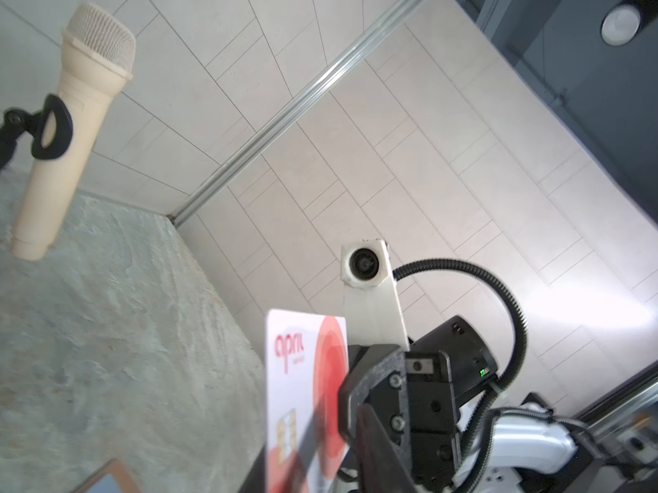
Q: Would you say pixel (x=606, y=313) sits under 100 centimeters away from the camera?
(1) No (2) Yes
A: (2) Yes
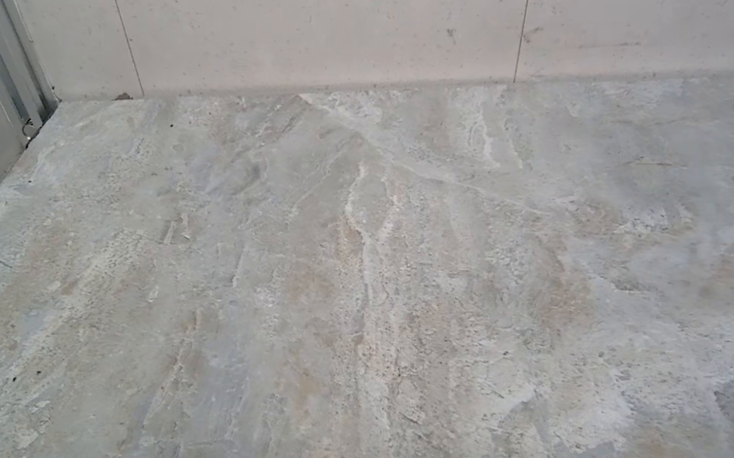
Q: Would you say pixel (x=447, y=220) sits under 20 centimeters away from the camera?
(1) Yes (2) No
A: (2) No
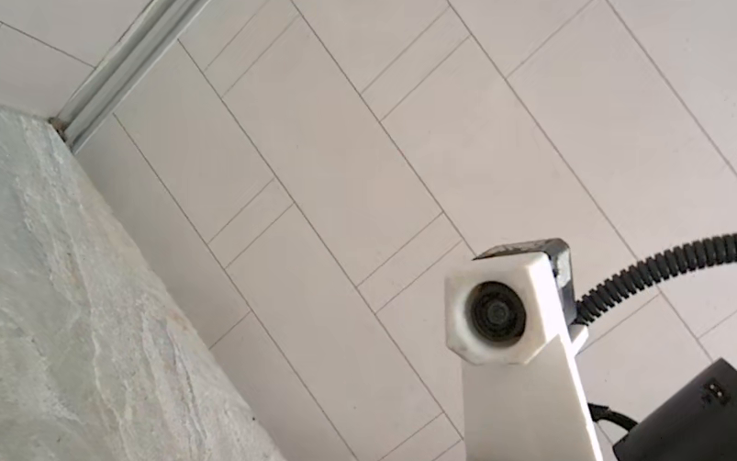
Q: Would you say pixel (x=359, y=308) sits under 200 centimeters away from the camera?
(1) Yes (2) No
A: (1) Yes
